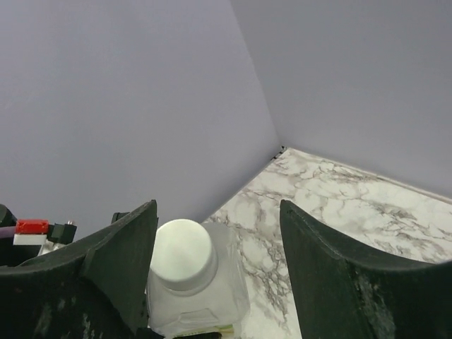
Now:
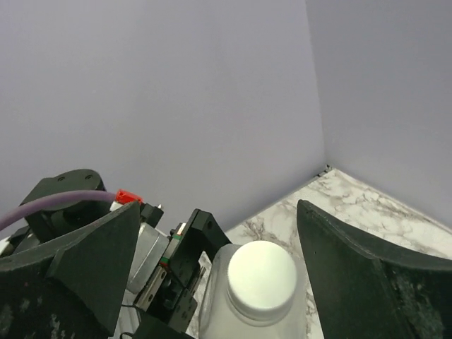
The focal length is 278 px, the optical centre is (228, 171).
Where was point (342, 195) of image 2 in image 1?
[299, 171]
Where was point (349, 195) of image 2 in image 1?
[306, 171]
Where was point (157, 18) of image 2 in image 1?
[66, 17]
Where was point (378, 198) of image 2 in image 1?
[333, 168]
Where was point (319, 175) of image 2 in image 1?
[275, 157]
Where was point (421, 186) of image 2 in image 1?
[368, 147]
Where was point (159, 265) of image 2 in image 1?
hidden
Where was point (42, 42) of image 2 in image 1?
out of view
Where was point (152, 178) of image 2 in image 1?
[99, 190]
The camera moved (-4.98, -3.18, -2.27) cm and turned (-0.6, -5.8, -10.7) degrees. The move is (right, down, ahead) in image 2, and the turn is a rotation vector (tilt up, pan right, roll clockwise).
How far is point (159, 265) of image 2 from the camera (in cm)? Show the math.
In image 1: hidden, so can't triangulate
Estimated depth ~ 23.6 cm
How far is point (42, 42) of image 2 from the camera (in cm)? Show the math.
In image 1: out of view, so can't triangulate
Estimated depth ~ 49.4 cm
